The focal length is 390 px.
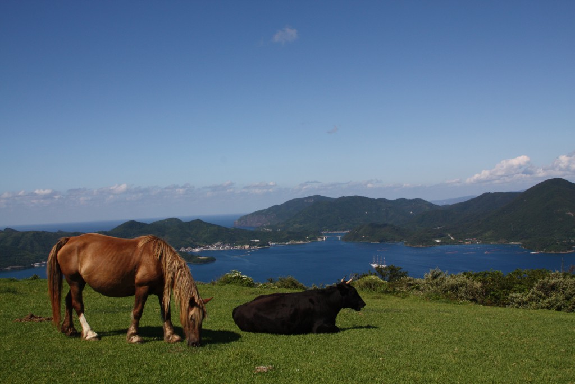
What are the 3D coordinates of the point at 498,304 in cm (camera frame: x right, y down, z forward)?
(1110, 590, 2036)

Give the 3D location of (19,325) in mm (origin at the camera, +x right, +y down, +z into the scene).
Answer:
(-6176, 3066, 8930)

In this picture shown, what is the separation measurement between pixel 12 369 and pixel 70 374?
3.21 feet

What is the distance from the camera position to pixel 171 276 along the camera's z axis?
739cm

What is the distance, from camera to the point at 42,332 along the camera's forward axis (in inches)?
326

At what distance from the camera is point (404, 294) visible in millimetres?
20734

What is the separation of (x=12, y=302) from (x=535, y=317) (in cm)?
1715

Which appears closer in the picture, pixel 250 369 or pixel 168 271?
pixel 250 369

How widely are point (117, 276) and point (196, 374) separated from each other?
2752 millimetres

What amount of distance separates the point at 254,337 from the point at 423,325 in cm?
497

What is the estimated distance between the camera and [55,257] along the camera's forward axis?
25.7 ft

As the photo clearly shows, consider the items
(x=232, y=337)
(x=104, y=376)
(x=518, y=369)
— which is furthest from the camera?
(x=232, y=337)

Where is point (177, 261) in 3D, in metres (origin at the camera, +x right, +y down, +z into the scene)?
(-2.13, 1.33, 7.47)

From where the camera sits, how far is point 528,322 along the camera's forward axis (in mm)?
11844

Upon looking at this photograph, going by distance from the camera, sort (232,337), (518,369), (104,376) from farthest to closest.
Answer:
(232,337) → (518,369) → (104,376)

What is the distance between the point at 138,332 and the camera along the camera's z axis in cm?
834

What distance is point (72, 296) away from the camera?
792cm

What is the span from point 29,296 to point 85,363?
9.34m

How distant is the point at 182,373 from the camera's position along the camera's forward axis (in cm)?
586

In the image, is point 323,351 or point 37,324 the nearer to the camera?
point 323,351

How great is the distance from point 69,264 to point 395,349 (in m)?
6.78

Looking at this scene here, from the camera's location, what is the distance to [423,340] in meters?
8.83

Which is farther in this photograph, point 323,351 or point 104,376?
point 323,351
